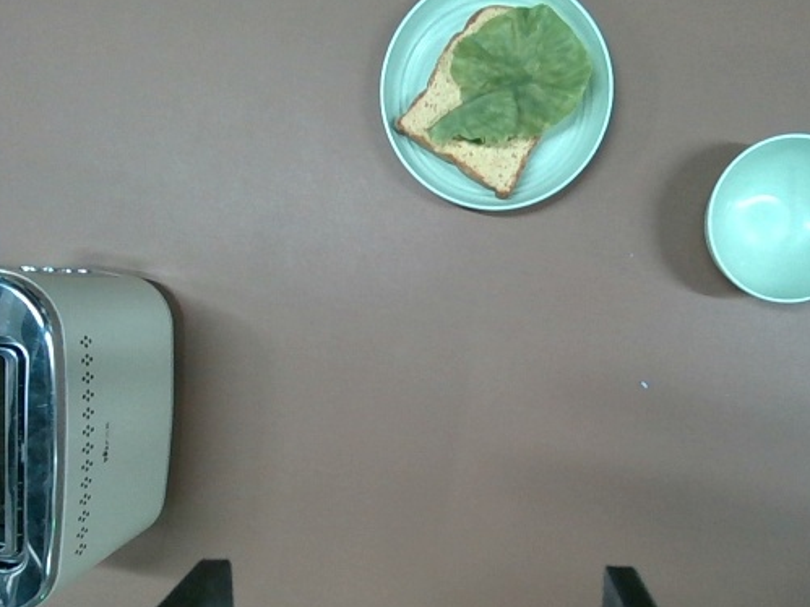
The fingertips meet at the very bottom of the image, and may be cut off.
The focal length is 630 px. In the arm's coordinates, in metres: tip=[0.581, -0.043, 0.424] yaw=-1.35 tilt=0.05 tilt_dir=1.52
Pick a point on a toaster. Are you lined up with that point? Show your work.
Toaster: pixel (51, 437)
Where the gripper would land: (468, 394)
Gap right in the image ≈ -0.284 m
Gap up in the image ≈ -0.004 m
Image right, in the arm's axes = (cos(yaw), sin(yaw)) = (cos(-1.35), sin(-1.35)) = (0.219, -0.976)
Image up, in the arm's axes = (-sin(yaw), cos(yaw)) = (0.976, 0.219)
Move = gap right * image right + gap up * image up = -0.284 * (0.219, -0.976) + (-0.004) * (0.976, 0.219) = (-0.066, 0.276) m
Goal = tip + move = (0.581, -0.043) + (-0.066, 0.276) = (0.515, 0.233) m
Length of the move = sqrt((-0.066)^2 + 0.276^2) = 0.284 m
Lined up (within 0.02 m)? 0.284 >= 0.02, so no
